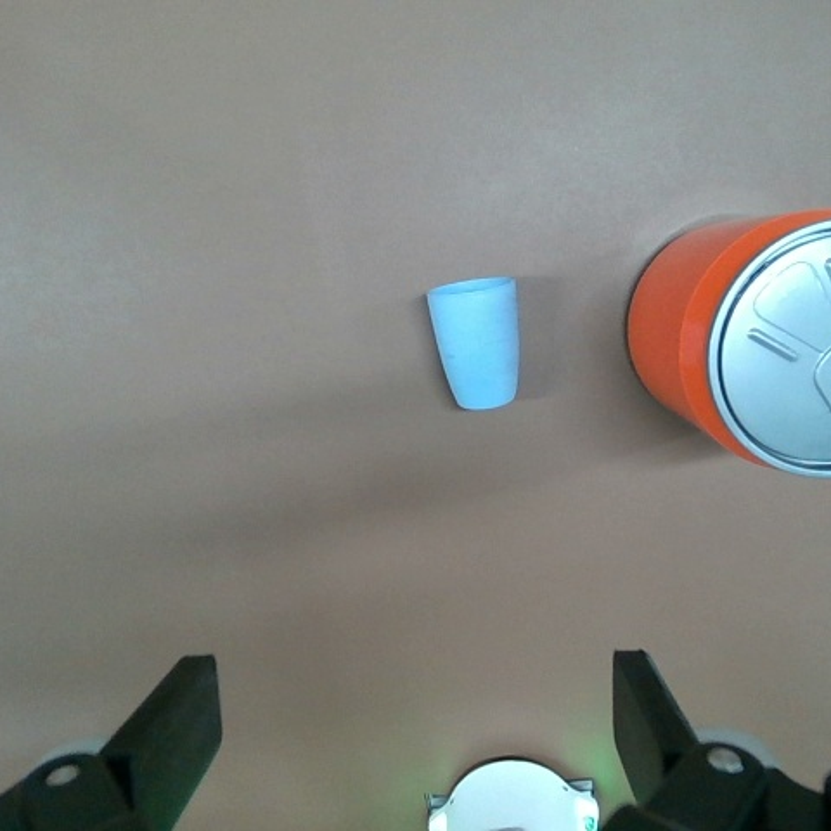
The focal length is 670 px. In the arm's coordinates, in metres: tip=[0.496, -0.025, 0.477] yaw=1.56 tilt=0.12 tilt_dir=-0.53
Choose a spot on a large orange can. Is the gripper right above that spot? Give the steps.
Large orange can: at (778, 338)
Going straight down, the gripper lands at: (472, 380)
Gap right in the image ~ 0.197 m
Gap up in the image ~ 0.048 m
Image right, in the arm's axes = (cos(yaw), sin(yaw)) = (cos(1.56), sin(1.56)) = (0.011, 1.000)
Image up, in the arm's axes = (-sin(yaw), cos(yaw)) = (-1.000, 0.011)
Move = gap right * image right + gap up * image up = 0.197 * (0.011, 1.000) + 0.048 * (-1.000, 0.011) = (-0.046, 0.198) m
New position = tip + move = (0.496, -0.025) + (-0.046, 0.198) = (0.450, 0.173) m
Length of the move = sqrt((-0.046)**2 + 0.198**2) = 0.203 m
Lined up (within 0.02 m)? 0.203 >= 0.02, so no
